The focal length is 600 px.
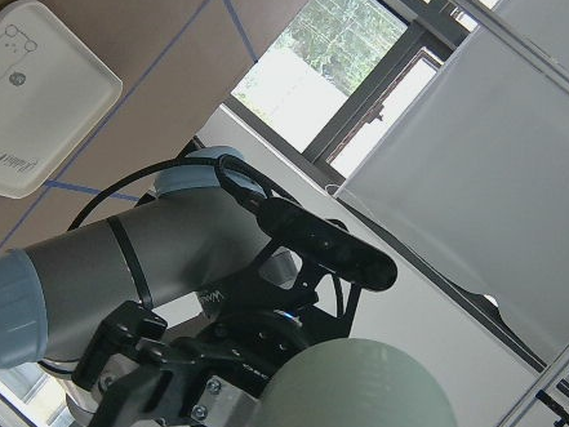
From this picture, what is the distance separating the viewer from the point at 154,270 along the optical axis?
43.6cm

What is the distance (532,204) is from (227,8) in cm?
181.0

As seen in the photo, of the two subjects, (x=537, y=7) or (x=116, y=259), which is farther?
(x=537, y=7)

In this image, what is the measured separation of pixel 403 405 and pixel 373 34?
272.2cm

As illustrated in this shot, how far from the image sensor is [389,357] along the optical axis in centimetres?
18.5

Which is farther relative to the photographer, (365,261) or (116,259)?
(116,259)

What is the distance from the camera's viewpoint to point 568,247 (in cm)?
238.1

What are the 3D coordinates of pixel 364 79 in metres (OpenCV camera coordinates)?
(0.363, -0.609, 2.714)

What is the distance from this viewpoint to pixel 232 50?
45.51 inches

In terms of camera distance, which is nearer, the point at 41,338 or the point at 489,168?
the point at 41,338

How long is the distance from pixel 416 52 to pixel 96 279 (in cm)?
252.8

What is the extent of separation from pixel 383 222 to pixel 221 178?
2121 millimetres

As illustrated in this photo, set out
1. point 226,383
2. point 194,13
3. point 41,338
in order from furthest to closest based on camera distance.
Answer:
1. point 194,13
2. point 41,338
3. point 226,383

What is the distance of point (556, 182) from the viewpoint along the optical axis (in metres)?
2.391

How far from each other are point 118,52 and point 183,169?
422 millimetres

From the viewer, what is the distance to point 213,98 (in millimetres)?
1258

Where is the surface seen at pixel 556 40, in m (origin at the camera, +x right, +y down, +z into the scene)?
(1.140, -0.725, 2.481)

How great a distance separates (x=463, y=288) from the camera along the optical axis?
2.431 meters

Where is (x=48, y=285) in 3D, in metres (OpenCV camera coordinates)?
(-0.158, 0.049, 0.406)

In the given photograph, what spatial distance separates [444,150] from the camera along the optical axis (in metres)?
2.457

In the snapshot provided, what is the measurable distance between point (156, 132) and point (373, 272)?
867 mm

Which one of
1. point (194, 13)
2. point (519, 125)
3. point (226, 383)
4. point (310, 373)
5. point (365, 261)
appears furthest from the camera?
point (519, 125)

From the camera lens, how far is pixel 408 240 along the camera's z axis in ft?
8.105
